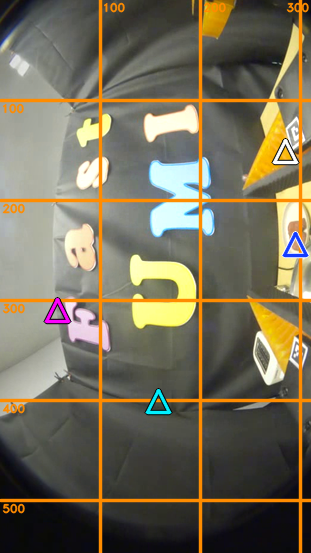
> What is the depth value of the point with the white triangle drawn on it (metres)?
0.062
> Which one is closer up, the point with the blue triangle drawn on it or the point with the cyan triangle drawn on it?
point with the blue triangle drawn on it
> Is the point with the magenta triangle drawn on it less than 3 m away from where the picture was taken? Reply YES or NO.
YES
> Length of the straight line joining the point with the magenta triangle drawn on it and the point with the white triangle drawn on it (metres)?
1.640
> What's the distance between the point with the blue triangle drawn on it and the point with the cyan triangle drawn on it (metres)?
1.129
